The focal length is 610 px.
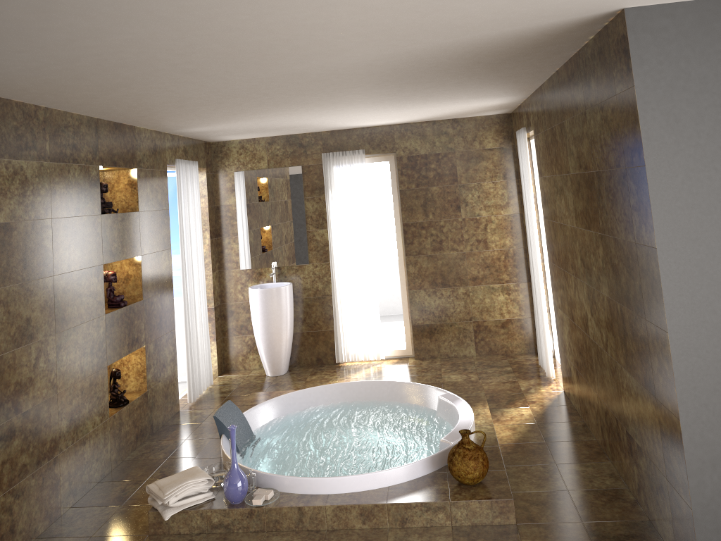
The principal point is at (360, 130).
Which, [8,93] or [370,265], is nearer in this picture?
[8,93]

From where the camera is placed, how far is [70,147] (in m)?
4.14

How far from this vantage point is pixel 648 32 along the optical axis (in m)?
2.72

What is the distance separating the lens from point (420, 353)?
6393mm

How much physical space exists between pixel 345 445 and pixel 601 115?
2782 millimetres

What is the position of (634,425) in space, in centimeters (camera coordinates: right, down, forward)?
(144, 155, 321)

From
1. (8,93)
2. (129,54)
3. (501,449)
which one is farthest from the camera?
(501,449)

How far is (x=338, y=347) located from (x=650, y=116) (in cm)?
469

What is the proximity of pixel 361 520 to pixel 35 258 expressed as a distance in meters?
2.40

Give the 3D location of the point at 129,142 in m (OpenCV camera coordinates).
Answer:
(-1.89, 0.10, 4.98)

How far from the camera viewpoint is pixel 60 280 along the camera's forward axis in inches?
153

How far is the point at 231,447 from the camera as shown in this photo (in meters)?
3.43

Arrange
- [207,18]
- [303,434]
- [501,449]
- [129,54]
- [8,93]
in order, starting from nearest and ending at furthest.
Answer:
[207,18] < [129,54] < [8,93] < [501,449] < [303,434]

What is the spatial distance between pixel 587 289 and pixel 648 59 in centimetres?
181

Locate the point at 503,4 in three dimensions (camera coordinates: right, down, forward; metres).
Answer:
(0.60, -0.52, 2.53)

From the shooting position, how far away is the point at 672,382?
8.54 ft

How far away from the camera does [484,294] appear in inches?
251

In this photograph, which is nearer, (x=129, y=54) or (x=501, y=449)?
(x=129, y=54)

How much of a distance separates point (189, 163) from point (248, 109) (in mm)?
1673

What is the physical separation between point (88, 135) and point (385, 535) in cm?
318

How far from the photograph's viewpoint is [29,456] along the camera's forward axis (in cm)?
345

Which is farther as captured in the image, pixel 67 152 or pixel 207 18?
pixel 67 152

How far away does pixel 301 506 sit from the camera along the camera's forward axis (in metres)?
3.29
